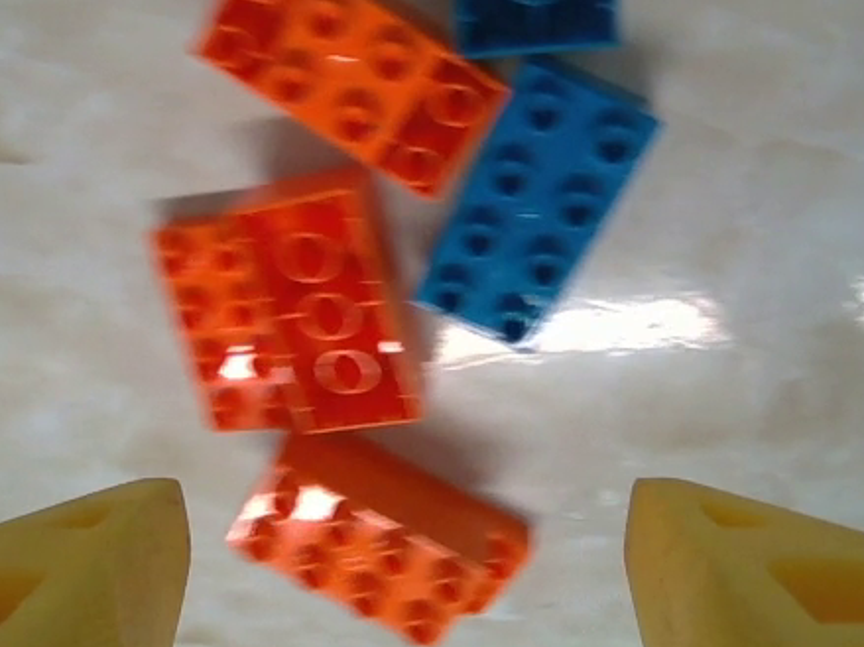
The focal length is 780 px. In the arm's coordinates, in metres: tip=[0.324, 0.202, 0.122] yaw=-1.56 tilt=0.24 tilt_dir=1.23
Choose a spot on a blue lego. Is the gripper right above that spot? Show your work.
Blue lego: at (569, 138)
Spot straight below the gripper: (490, 243)
Offset right in the image ~ 0.016 m
Offset up in the image ~ 0.024 m
Image right, in the arm's axes = (cos(yaw), sin(yaw)) = (cos(-1.56), sin(-1.56)) = (0.011, -1.000)
Image up, in the arm's axes = (-sin(yaw), cos(yaw)) = (1.000, 0.011)
Move = offset right * image right + offset up * image up = 0.016 * (0.011, -1.000) + 0.024 * (1.000, 0.011) = (0.024, -0.016) m
New position = tip + move = (0.324, 0.202) + (0.024, -0.016) = (0.348, 0.186) m
Distance to move = sqrt(0.024**2 + (-0.016)**2) = 0.029 m
Lined up (within 0.02 m)? 0.029 >= 0.02, so no
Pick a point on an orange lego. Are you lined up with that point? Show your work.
Orange lego: at (351, 520)
Spot straight below the gripper: (490, 243)
Offset right in the image ~ -0.032 m
Offset up in the image ~ -0.076 m
Image right, in the arm's axes = (cos(yaw), sin(yaw)) = (cos(-1.56), sin(-1.56)) = (0.011, -1.000)
Image up, in the arm's axes = (-sin(yaw), cos(yaw)) = (1.000, 0.011)
Move = offset right * image right + offset up * image up = -0.032 * (0.011, -1.000) + (-0.076) * (1.000, 0.011) = (-0.076, 0.031) m
New position = tip + move = (0.324, 0.202) + (-0.076, 0.031) = (0.248, 0.233) m
Distance to move = sqrt((-0.076)**2 + 0.031**2) = 0.082 m
Lined up (within 0.02 m)? 0.082 >= 0.02, so no
